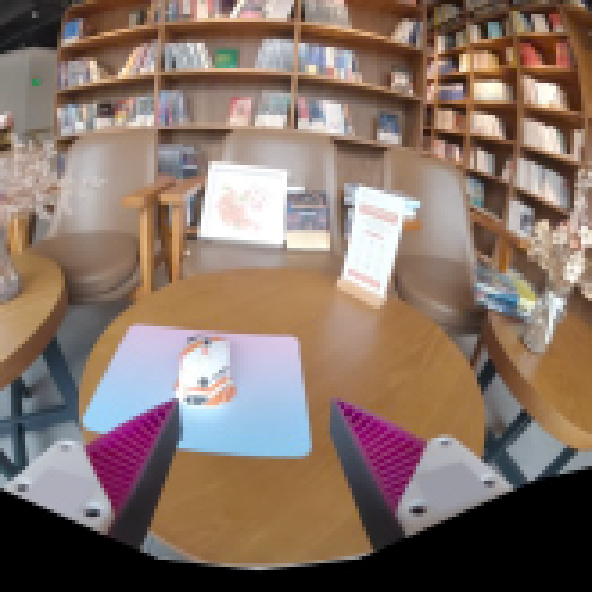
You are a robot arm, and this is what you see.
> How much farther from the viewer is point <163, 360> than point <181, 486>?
14.5 centimetres
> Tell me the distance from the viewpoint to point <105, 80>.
138.3 centimetres
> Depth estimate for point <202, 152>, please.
192.6 centimetres
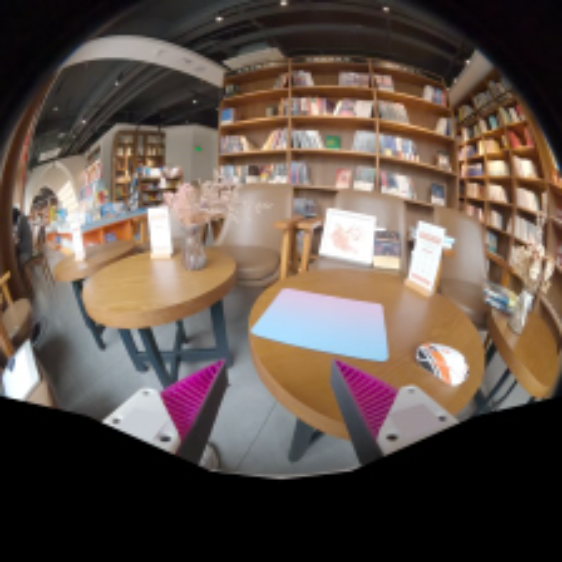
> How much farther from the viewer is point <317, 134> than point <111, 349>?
79.6 centimetres
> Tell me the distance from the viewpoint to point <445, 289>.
83.0 centimetres
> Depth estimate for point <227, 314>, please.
138.4 centimetres
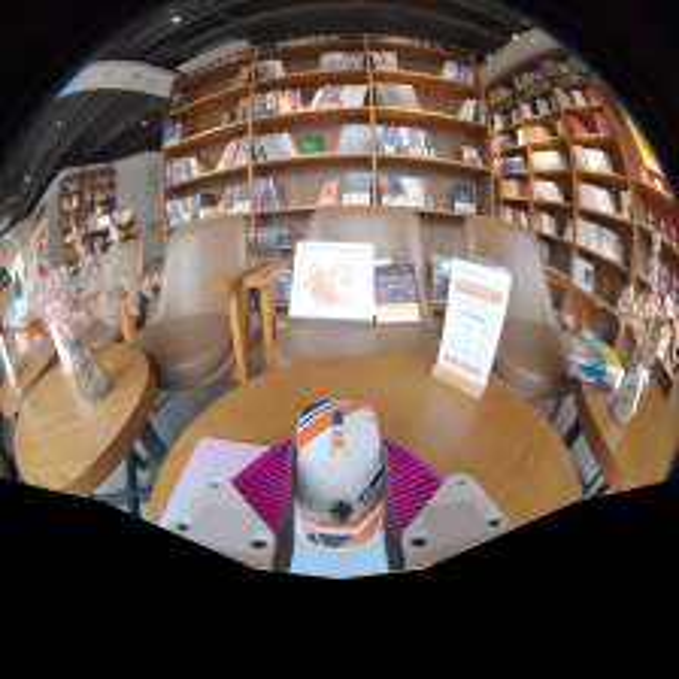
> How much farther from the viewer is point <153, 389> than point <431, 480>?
37.1 centimetres
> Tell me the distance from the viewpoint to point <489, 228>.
89.6 centimetres
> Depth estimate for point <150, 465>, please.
75.5 centimetres
